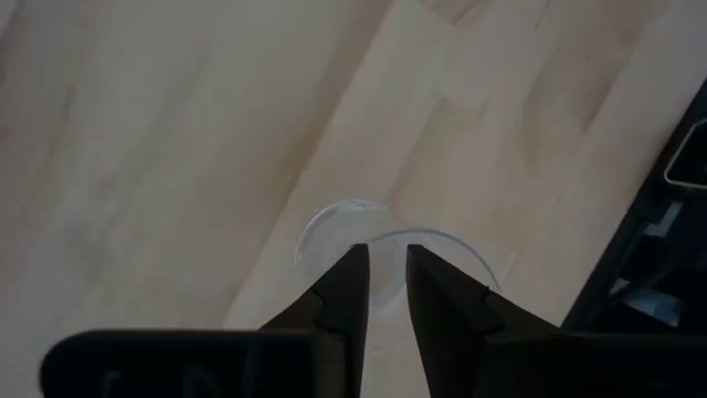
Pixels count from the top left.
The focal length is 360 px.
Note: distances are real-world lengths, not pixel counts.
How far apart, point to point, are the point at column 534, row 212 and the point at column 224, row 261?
18.6 centimeters.

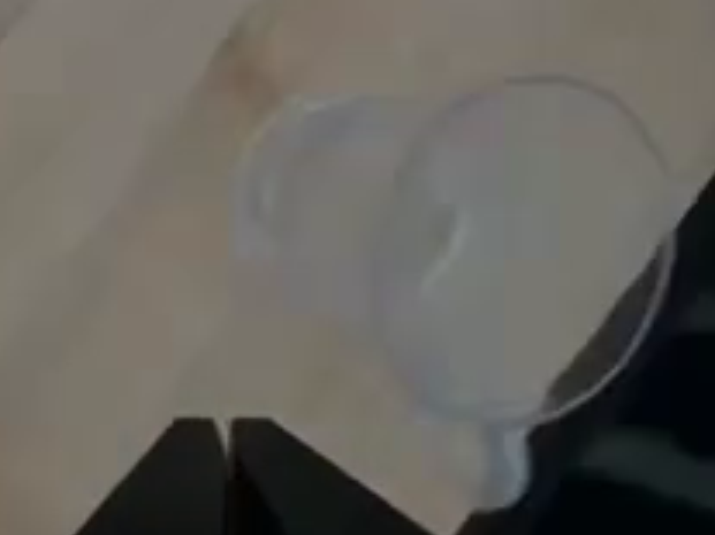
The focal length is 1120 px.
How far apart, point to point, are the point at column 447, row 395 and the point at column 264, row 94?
10.9 centimeters.

